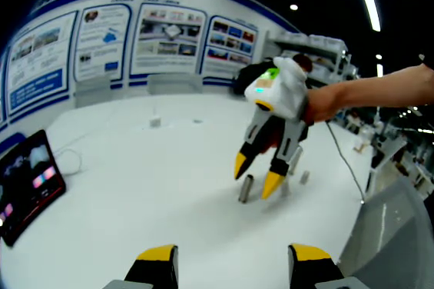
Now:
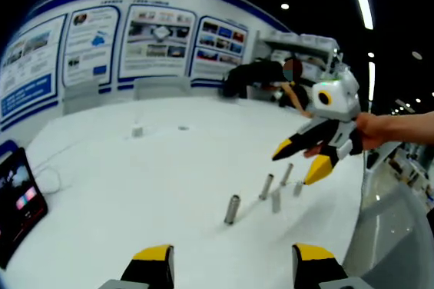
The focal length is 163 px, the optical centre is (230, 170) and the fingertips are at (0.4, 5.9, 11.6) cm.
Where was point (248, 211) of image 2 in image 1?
[259, 193]
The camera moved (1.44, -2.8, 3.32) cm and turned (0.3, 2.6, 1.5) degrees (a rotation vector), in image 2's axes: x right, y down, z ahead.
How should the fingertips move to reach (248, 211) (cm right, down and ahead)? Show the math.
In image 1: (259, 193)
Lens distortion: small
Without the rotation = (259, 193) rotated by (-0.3, -2.6, -1.5) degrees = (252, 193)
Disparity in y = 193 − 211 = -18 px
Pixels from centre = 193 − 170 = 23 px
Depth = (focal length × move down − pixels from centre × move ahead) / disparity = (163 × (-2.8) − 23 × 3.32) / (-18) = (-456.4 − 76.36) / (-18) = -532.76 / (-18) = 29.6 cm
Right of the camera ≈ 3.3 cm
Down from the camera ≈ 7.7 cm
From the fingertips = (right, down, depth) − fingertips = (3.3, 7.7, 29.6) − (0.4, 5.9, 11.6) = (2.9, 1.8, 18.0) cm
Between the fingers? no
